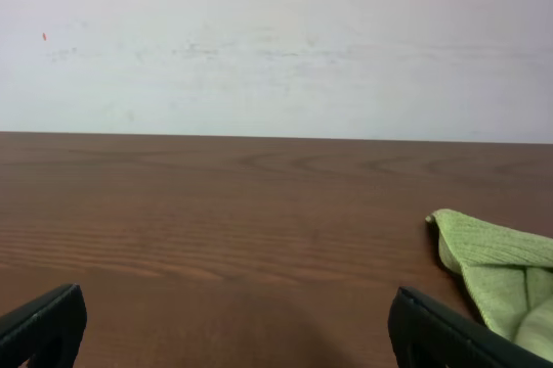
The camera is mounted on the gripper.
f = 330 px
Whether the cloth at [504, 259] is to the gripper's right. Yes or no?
yes

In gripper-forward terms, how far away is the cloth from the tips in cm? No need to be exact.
~20cm

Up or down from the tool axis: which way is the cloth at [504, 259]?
down

